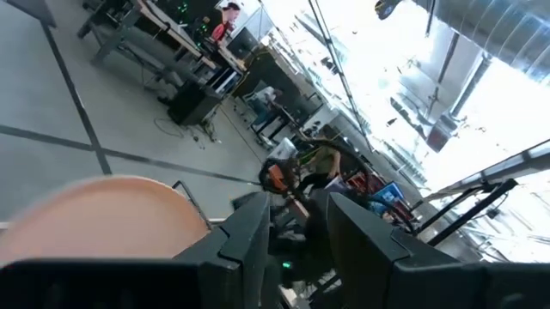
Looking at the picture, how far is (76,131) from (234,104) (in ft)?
12.953

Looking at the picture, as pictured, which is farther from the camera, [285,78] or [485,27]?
[285,78]

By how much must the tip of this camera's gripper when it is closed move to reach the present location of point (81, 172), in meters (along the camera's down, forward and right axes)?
(0.081, 1.703, -1.296)

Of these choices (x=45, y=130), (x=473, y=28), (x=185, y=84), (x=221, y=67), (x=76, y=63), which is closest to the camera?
(x=45, y=130)

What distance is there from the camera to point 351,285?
8.2 cm

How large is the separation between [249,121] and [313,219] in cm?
564.1

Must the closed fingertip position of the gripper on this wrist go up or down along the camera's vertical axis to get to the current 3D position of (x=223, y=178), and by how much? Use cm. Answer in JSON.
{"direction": "down", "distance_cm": 25.0}

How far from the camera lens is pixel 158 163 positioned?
8.603ft

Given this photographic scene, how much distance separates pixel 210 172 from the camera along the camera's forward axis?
3348mm

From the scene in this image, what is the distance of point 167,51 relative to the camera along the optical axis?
362.7cm

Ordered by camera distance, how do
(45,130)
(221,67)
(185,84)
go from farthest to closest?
(221,67) > (185,84) > (45,130)

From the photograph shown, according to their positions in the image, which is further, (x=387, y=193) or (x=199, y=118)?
(x=199, y=118)

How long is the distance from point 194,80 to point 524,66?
11.105 ft

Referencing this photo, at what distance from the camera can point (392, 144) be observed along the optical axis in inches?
207.27

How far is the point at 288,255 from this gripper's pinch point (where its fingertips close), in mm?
250

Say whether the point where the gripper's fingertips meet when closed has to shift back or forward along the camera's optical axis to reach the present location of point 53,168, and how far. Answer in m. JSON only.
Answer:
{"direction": "forward", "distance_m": 1.561}

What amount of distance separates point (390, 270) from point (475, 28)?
2.770 meters

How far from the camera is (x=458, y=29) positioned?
7.453 ft

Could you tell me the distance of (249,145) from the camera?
214.99 inches

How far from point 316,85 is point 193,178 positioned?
3.377 m

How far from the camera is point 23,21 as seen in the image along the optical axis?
2594 millimetres

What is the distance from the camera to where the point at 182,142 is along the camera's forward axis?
3.342m

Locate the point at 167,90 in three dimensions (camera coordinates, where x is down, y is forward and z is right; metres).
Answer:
(-0.961, 4.016, -1.587)

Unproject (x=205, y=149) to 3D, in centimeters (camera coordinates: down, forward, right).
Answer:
(-9.6, 376.6, -95.9)

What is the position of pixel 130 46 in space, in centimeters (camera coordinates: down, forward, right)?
(-138.0, 345.5, -183.5)

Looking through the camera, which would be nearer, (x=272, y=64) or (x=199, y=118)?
(x=199, y=118)

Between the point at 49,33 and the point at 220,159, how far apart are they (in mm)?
2271
